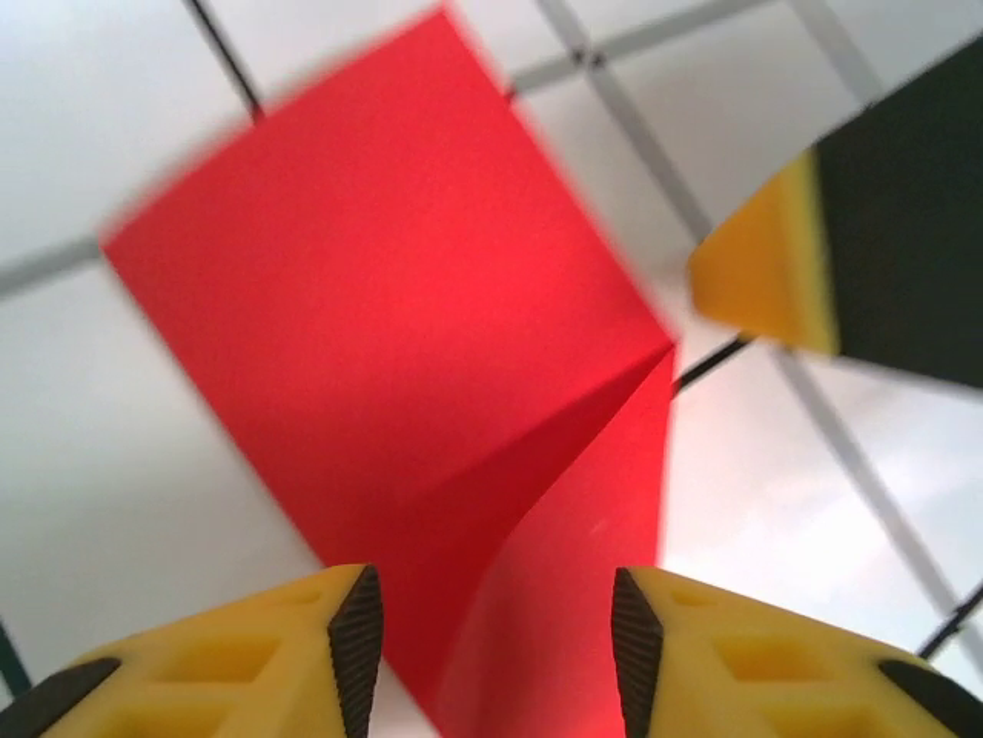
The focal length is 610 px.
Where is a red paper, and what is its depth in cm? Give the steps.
Pixel: (384, 291)
Edges: (296, 526), (635, 291)
Apparent size = sqrt((635 - 296)^2 + (526 - 291)^2) = 412 px
Physical size: about 10.8 cm
Depth = focal length * physical size / apparent size = 610 * 10.8 / 412 = 16.0 cm
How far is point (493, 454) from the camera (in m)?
0.15
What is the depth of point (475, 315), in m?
0.16
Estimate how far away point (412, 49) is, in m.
0.17
